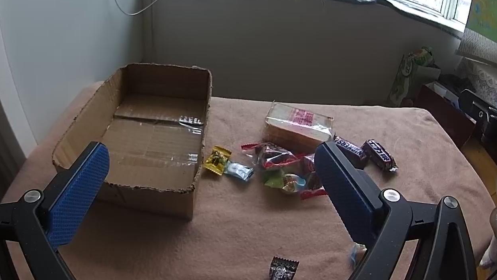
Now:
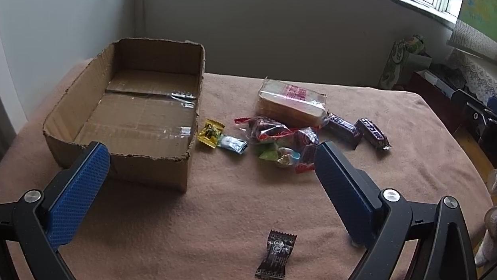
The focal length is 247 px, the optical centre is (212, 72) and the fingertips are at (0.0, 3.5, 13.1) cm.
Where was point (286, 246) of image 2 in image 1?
[288, 272]
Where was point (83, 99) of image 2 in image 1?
[92, 126]
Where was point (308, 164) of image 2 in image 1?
[313, 190]
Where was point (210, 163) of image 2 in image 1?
[216, 190]
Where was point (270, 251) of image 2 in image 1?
[272, 276]
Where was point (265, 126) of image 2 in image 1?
[271, 154]
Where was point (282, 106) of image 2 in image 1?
[289, 132]
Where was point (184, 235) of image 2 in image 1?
[190, 261]
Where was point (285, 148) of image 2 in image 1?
[291, 174]
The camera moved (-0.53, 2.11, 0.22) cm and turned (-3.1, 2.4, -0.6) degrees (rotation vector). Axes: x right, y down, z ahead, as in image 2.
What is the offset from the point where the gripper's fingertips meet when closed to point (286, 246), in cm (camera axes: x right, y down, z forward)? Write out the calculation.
Match in image 1: (288, 272)
Lens distortion: too large to triangulate
Depth ≈ 18.8 cm
Right of the camera ≈ 7.2 cm
Down from the camera ≈ 17.0 cm
From the fingertips = (right, down, depth) − fingertips = (7.2, 17.0, 18.8) − (0.0, 3.5, 13.1) = (7.2, 13.5, 5.7) cm
Between the fingers? no
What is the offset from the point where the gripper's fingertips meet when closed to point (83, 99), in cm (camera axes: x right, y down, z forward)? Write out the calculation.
Match in image 1: (92, 126)
Lens distortion: too large to triangulate
Depth ≈ 31.8 cm
Right of the camera ≈ -18.4 cm
Down from the camera ≈ 3.9 cm
From the fingertips = (right, down, depth) − fingertips = (-18.4, 3.9, 31.8) − (0.0, 3.5, 13.1) = (-18.4, 0.4, 18.7) cm
Between the fingers? no
